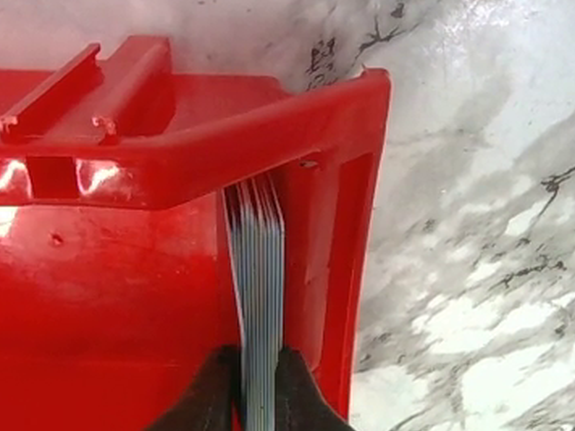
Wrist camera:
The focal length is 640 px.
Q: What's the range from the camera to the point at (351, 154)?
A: 13.1 centimeters
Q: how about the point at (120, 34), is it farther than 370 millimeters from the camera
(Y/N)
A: N
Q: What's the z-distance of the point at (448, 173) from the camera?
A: 18.0 centimeters
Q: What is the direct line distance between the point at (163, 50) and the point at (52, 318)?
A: 9.5 centimeters
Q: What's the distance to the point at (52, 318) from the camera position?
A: 19.9 centimeters
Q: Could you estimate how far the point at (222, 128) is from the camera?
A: 10.4 centimeters
